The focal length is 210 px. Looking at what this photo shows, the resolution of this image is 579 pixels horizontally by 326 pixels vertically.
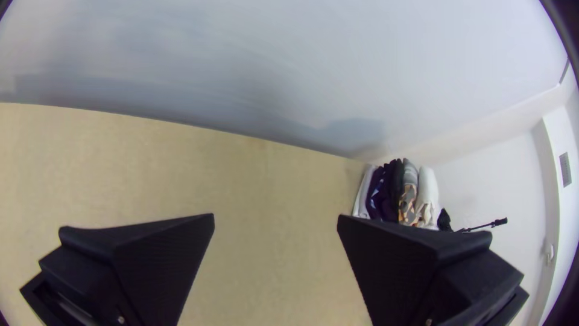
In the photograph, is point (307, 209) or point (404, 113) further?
point (404, 113)

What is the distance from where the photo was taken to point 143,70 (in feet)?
1.05

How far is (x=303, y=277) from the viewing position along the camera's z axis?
38.5 cm

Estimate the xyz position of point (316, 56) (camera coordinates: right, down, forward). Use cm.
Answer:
(8.1, -21.7, 36.3)

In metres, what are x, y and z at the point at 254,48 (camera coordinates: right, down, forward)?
(-0.036, -0.214, 0.332)

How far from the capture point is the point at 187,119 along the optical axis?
1.715ft

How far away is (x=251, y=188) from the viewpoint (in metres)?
0.37

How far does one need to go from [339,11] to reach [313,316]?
23.36 inches

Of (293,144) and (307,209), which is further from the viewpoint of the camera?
(293,144)

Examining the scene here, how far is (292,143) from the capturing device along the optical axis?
772 mm

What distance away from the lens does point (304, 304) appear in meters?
0.37

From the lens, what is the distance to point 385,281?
2.40 inches

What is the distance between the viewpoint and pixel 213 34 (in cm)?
28.5

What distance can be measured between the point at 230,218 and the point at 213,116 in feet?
1.02

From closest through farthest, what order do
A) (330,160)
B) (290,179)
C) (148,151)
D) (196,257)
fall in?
(196,257)
(148,151)
(290,179)
(330,160)

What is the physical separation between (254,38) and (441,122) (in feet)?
2.72

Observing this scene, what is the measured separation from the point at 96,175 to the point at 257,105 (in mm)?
401

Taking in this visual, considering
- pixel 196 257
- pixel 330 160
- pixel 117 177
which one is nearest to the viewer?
pixel 196 257

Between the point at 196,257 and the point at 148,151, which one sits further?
the point at 148,151

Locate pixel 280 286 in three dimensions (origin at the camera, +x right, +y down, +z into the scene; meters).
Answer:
(0.011, 0.225, 0.347)

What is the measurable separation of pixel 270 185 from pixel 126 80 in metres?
0.38

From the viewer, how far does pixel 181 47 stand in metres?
0.30

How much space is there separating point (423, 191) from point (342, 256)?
0.28m
